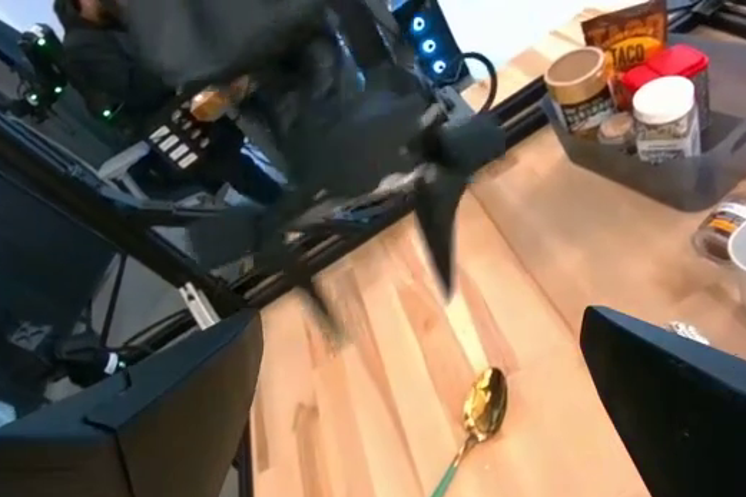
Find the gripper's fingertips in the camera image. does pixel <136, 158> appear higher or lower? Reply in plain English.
Pixel <136, 158> is higher in the camera image.
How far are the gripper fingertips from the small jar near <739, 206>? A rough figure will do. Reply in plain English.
It measures 0.39 m.
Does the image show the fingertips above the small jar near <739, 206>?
No.
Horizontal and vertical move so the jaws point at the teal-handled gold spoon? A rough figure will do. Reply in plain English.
Move 0.08 m right and 0.21 m down.
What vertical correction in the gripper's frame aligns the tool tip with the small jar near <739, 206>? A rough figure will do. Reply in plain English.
It's 0.04 m down in the gripper's frame.
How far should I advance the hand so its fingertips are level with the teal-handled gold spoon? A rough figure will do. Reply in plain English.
About 0.24 m.
